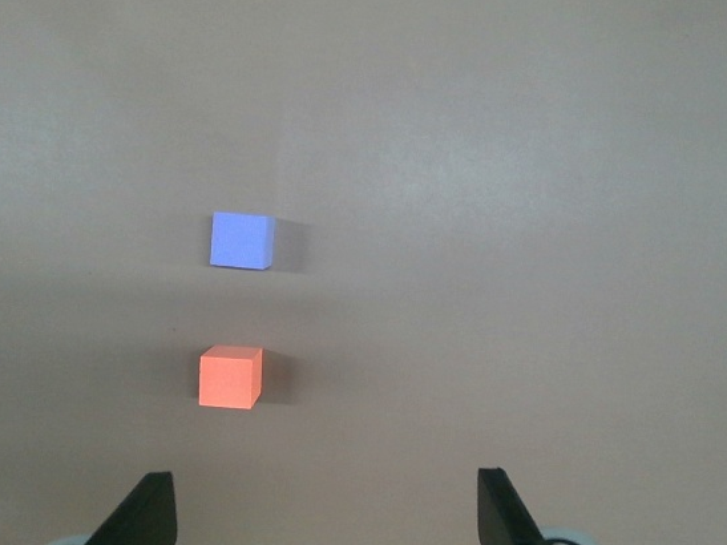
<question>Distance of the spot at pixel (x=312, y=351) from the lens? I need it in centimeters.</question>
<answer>Measured from the camera, the spot at pixel (x=312, y=351) is 65.1 cm away.</answer>
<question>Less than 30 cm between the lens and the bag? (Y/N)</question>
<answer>I'd need a view that shows the bag, and this one doesn't.</answer>
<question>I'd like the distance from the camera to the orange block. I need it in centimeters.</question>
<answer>The range from the camera to the orange block is 59.6 cm.</answer>
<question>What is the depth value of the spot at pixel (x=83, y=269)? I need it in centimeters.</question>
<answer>The depth at the spot at pixel (x=83, y=269) is 64.6 cm.</answer>
